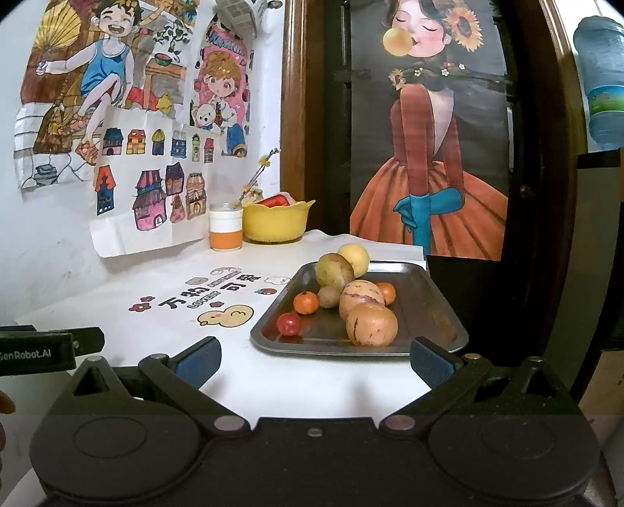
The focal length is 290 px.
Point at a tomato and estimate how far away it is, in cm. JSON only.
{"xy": [289, 323], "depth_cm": 28.2}
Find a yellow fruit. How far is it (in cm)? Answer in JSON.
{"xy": [354, 252], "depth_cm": 44.5}
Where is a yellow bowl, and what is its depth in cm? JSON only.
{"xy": [280, 224], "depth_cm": 69.6}
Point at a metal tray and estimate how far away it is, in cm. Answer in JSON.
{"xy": [421, 309], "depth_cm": 33.7}
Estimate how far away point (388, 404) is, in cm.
18.9
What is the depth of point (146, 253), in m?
0.486
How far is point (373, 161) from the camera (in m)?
0.978
